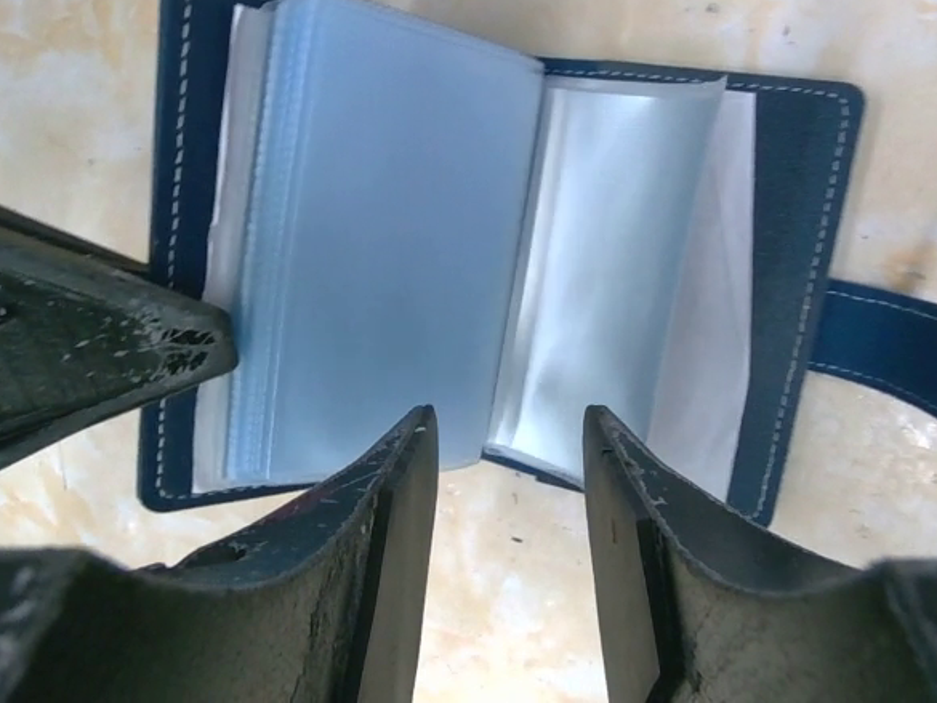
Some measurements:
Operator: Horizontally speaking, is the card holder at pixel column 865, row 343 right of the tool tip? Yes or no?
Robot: yes
